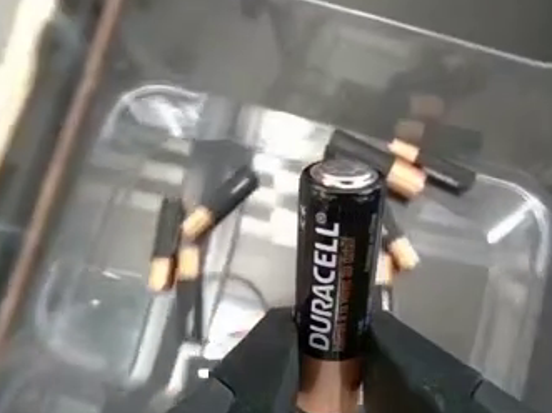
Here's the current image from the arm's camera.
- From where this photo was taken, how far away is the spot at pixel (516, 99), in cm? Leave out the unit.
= 28
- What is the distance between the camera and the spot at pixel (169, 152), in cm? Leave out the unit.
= 27
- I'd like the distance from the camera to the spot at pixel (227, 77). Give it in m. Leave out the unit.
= 0.28
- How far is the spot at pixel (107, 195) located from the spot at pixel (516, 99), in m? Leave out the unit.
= 0.21
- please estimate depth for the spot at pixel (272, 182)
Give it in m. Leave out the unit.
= 0.27
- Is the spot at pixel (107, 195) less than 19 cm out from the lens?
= No.
